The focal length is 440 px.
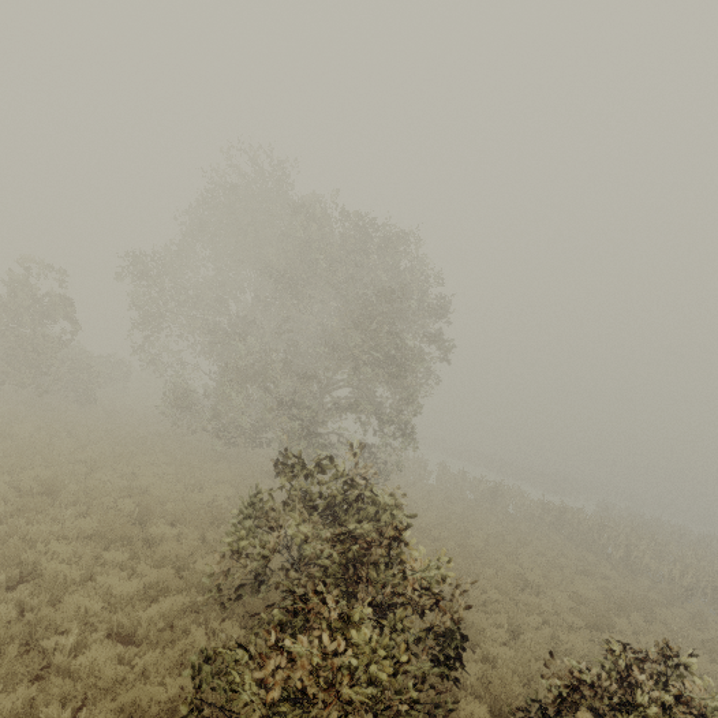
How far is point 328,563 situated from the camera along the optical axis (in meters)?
6.04

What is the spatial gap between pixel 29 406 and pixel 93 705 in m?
18.4

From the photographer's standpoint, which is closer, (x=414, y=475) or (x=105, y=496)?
(x=105, y=496)

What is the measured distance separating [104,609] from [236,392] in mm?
10717

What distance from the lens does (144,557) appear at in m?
9.09

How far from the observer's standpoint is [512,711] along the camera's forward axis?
5.30 metres

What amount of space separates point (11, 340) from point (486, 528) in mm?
22418

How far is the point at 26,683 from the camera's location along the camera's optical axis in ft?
17.5

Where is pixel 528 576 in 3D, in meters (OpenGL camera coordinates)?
(5.62, -7.19, -13.75)

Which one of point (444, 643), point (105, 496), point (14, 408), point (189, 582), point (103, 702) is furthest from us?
point (14, 408)

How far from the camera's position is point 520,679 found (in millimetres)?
8106

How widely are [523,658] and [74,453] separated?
48.2ft

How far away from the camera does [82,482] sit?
1225 cm

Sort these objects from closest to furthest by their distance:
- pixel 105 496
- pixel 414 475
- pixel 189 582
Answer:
pixel 189 582, pixel 105 496, pixel 414 475

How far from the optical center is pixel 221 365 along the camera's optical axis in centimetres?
1961

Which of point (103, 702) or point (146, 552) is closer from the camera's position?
point (103, 702)

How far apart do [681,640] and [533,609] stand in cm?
534

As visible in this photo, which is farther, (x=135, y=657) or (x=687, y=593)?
(x=687, y=593)

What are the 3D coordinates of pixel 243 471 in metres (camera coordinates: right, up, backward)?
(-4.83, -4.83, -18.66)

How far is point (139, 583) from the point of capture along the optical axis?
7.91 metres

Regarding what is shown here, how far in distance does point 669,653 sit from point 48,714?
25.1 feet

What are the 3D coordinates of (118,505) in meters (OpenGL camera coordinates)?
(-6.42, -3.97, -11.95)

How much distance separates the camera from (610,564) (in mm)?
18871
